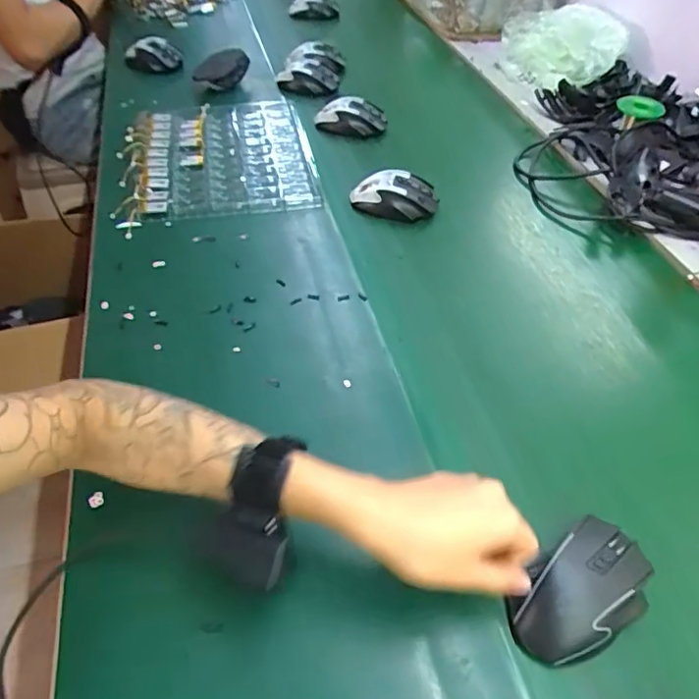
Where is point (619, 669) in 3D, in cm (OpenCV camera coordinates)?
(38.2, 45.2, 77.1)

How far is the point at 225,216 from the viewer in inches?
28.02

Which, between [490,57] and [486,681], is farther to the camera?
[490,57]

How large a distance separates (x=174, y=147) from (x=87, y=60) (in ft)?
2.149

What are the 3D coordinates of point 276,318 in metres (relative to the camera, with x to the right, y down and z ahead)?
(-0.079, -0.033, 0.589)

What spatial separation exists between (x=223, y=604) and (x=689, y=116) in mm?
977

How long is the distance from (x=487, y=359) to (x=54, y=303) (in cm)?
117.4

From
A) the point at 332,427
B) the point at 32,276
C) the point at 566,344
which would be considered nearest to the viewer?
the point at 332,427

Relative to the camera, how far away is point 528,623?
38.3 cm

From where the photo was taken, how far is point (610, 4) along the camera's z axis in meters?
1.262

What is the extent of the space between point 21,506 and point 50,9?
1.027m

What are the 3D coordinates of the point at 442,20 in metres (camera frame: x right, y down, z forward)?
(0.208, -0.740, 1.226)

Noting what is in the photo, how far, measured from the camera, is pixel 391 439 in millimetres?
560

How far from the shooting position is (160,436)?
366mm

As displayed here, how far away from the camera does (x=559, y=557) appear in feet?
1.285

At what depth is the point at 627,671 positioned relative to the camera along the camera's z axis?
2.504 feet

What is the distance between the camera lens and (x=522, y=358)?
60.7cm

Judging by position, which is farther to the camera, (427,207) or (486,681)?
(427,207)

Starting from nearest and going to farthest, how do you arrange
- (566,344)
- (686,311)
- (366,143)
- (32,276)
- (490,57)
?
(566,344), (686,311), (366,143), (490,57), (32,276)

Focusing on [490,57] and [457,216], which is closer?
[457,216]

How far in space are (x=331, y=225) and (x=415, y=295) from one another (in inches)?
5.83

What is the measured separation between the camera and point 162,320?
0.578m

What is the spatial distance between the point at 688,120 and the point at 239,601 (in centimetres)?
94.8
